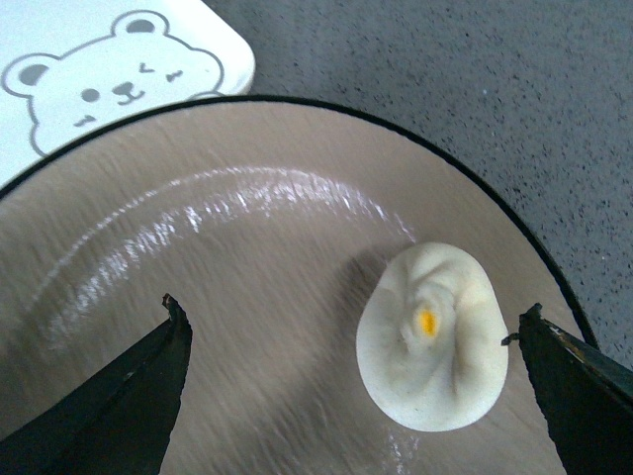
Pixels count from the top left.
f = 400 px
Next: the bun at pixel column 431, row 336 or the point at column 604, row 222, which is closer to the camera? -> bun at pixel column 431, row 336
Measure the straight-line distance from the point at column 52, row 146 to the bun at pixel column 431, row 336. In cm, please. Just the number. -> 21.0
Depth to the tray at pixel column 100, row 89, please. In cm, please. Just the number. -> 22.8
